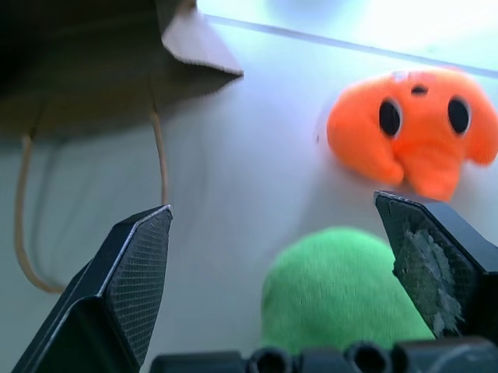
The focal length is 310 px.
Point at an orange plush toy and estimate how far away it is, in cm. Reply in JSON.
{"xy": [410, 124], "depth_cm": 16.4}
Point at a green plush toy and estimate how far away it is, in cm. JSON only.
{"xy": [332, 291], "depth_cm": 10.9}
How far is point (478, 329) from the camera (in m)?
0.06
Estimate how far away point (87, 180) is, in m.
0.19
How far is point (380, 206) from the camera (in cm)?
11.2
